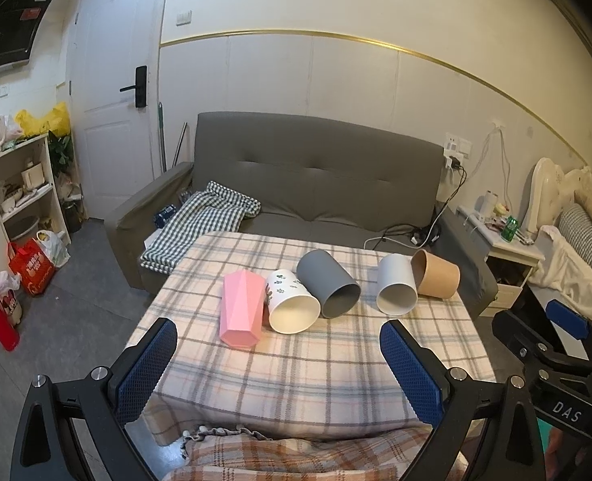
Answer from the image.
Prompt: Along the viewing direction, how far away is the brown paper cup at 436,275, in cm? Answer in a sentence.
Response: The brown paper cup at 436,275 lies at roughly 40.0 centimetres from the camera.

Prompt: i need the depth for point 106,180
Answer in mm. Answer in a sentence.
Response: In camera coordinates, point 106,180 has a depth of 1327 millimetres.

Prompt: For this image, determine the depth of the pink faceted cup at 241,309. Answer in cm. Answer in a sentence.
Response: Looking through the camera, the pink faceted cup at 241,309 is about 30.2 centimetres away.

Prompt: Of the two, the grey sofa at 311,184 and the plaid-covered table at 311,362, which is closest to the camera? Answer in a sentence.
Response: Comparing the grey sofa at 311,184 with the plaid-covered table at 311,362, the nearer to the camera is the plaid-covered table.

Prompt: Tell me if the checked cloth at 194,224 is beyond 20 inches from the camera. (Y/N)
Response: Y

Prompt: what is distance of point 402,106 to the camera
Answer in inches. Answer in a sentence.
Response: Seen from the camera, point 402,106 lies at a depth of 37.8 inches.

